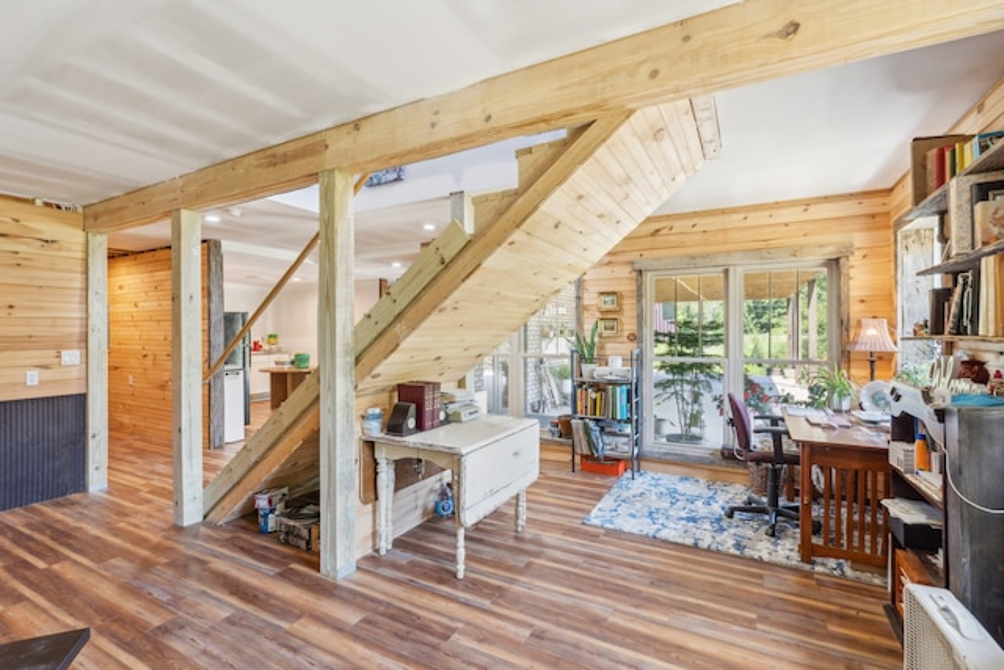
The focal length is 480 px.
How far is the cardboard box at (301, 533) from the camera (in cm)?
292.0
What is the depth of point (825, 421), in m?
3.080
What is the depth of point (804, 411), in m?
3.459
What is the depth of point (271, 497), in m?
3.168
